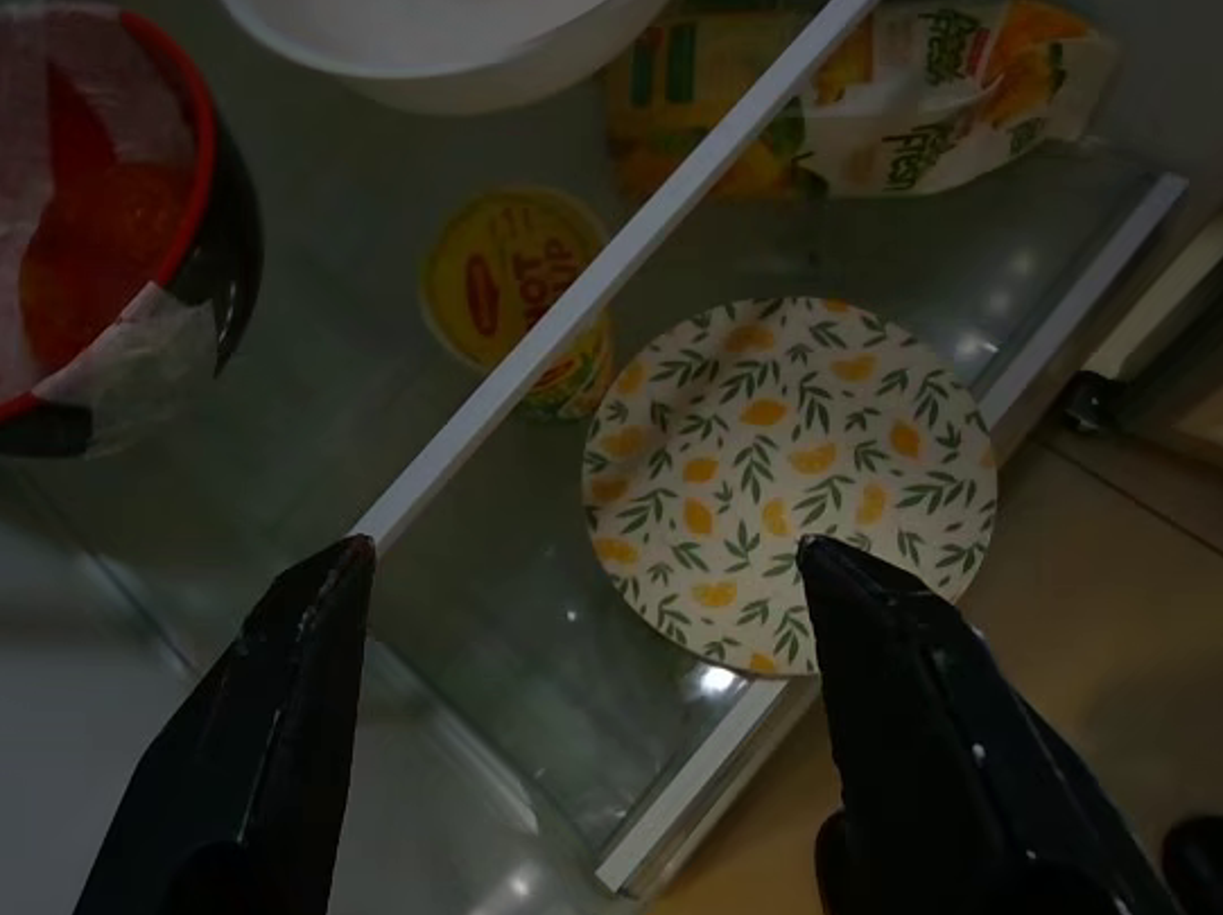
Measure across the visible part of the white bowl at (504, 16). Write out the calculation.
Actual size ≈ 9.4 cm
Edges: (231, 16), (654, 16)
Apparent size = 654 − 231 = 423 px
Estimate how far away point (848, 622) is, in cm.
9.3
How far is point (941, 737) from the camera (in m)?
0.075
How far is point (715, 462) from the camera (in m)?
0.317
